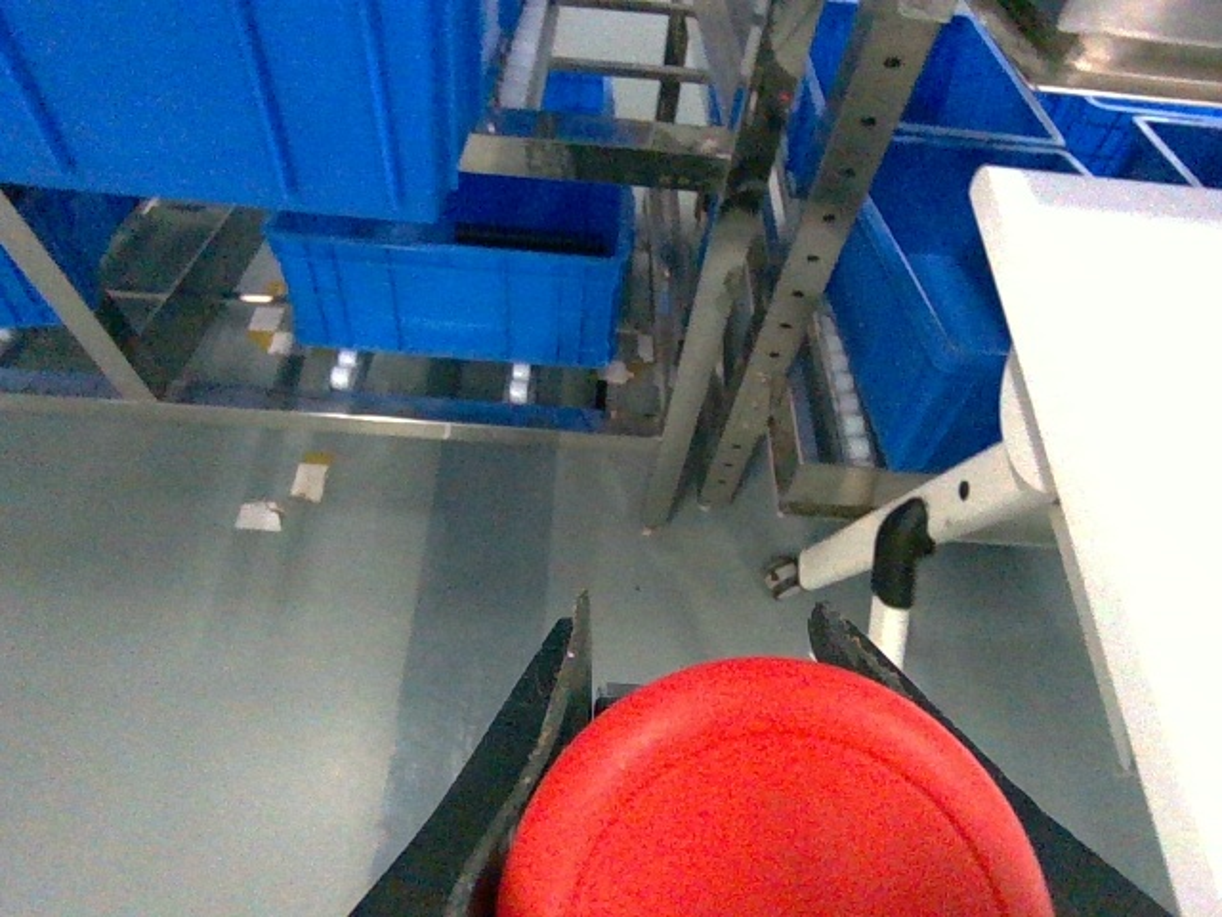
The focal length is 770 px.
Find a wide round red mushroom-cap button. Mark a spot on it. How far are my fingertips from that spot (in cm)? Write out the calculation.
Where the fingertips would meet: pixel (693, 652), depth ~ 10.0 cm
Wide round red mushroom-cap button: pixel (774, 793), depth ~ 6.2 cm
Forward = object depth - fingertip depth = 6.2 - 10.0 = -3.8 cm
Right of the fingertips ~ 0.3 cm
Down from the fingertips ~ 0.3 cm
Distance = sqrt(forward**2 + right**2 + down**2) = sqrt((-3.8)**2 + 0.3**2 + 0.3**2) = 3.8 cm
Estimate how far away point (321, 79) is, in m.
0.422
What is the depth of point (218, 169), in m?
0.465
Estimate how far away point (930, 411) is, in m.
0.781
